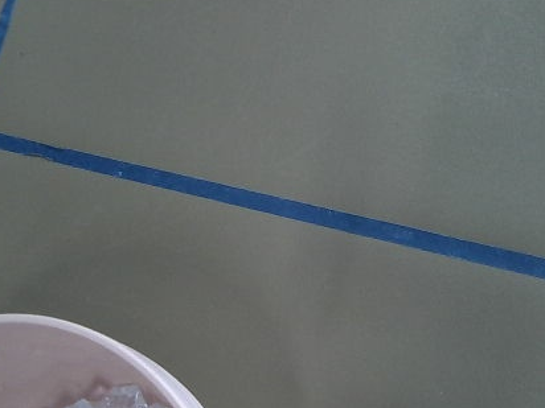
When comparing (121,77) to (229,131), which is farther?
(121,77)

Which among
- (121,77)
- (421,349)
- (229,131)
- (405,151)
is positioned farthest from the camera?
(121,77)

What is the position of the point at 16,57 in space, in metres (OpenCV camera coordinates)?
(-0.162, -0.093, 0.404)

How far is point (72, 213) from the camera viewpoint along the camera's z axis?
14.53 inches

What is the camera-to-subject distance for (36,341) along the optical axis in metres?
0.277

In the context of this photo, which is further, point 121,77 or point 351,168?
point 121,77

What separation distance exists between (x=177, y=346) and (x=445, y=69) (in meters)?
0.210

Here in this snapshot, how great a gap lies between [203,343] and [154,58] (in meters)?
0.173

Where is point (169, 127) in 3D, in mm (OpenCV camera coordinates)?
(-60, -45, 365)

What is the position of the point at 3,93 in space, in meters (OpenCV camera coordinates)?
(-0.169, -0.070, 0.400)

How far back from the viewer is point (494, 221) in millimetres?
308

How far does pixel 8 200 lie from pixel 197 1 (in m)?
0.166

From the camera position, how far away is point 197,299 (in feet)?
1.108

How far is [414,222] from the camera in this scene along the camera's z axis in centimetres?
31.8

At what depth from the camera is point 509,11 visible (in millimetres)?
330

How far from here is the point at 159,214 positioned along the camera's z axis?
13.97 inches

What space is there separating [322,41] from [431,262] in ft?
0.460

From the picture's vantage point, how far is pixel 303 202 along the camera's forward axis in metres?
0.335

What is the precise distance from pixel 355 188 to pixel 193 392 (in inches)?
5.54

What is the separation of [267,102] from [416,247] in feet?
0.388

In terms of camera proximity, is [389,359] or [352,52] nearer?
[389,359]

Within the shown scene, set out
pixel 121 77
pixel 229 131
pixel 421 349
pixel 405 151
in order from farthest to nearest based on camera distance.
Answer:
1. pixel 121 77
2. pixel 229 131
3. pixel 405 151
4. pixel 421 349

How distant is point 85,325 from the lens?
1.151 feet
